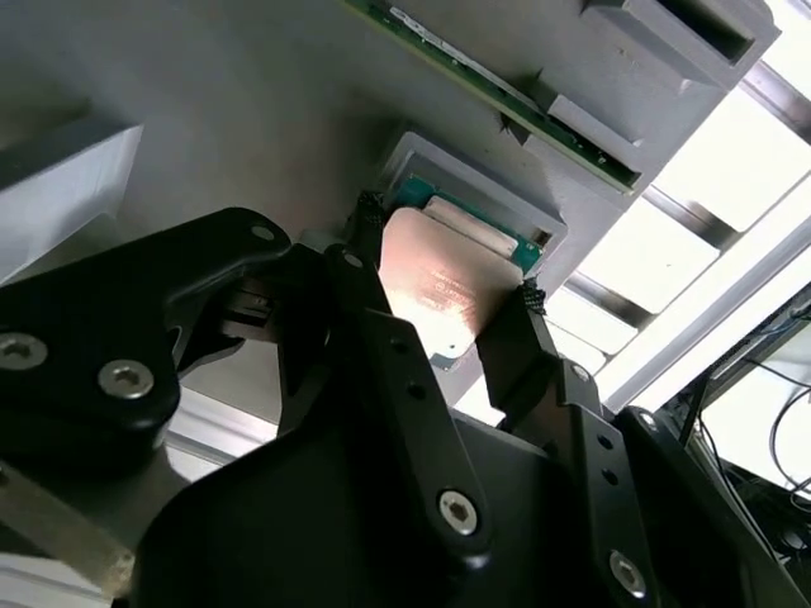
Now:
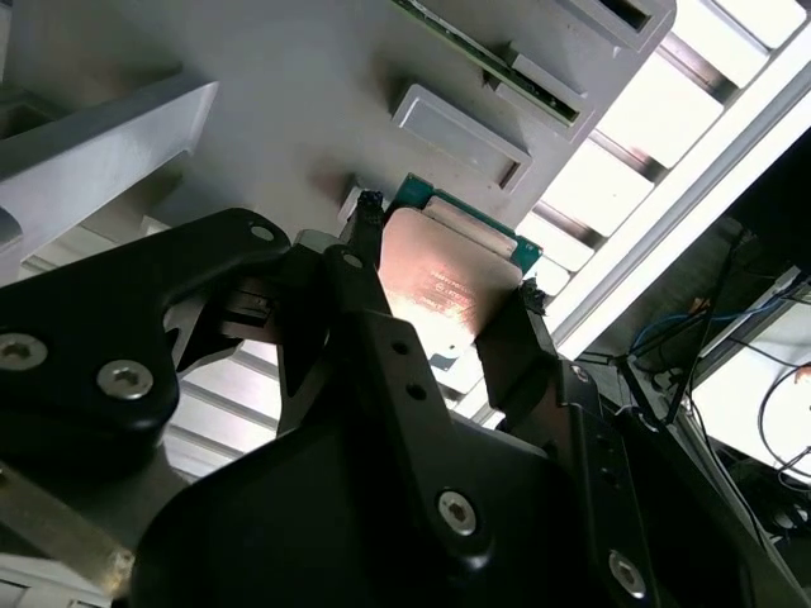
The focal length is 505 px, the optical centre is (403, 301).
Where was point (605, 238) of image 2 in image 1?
[652, 315]
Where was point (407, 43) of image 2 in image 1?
[398, 75]
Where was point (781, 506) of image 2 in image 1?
[791, 525]
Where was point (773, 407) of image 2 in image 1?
[785, 426]
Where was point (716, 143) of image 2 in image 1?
[806, 201]
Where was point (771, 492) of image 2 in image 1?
[780, 512]
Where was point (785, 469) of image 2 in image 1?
[797, 490]
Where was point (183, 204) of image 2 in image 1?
hidden
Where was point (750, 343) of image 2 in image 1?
[763, 363]
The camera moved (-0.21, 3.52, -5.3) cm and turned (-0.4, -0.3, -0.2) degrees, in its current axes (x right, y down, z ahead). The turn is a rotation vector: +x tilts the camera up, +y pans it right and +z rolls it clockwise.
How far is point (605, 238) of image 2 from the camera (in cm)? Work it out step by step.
In image 1: (652, 315)
Lens distortion: small
Without the rotation = (652, 315) rotated by (0.4, 0.3, 0.2) degrees = (655, 312)
Disparity in y = 312 - 238 = 74 px
Pixels from centre = 312 - 301 = 11 px
Depth = (focal length × move down - pixels from centre × move ahead) / disparity = (505 × 3.52 - 11 × (-5.3)) / 74 = (1777.6 - (-58.3)) / 74 = 1835.9 / 74 = 24.8 cm
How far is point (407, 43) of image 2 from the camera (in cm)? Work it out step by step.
In image 1: (398, 75)
Lens distortion: small
Without the rotation = (398, 75) rotated by (0.4, 0.3, 0.2) degrees = (401, 71)
Disparity in y = 71 - 43 = 28 px
Pixels from centre = 71 - 301 = -230 px
Depth = (focal length × move down - pixels from centre × move ahead) / disparity = (505 × 3.52 - (-230) × (-5.3)) / 28 = (1777.6 - 1219) / 28 = 558.6 / 28 = 19.9 cm
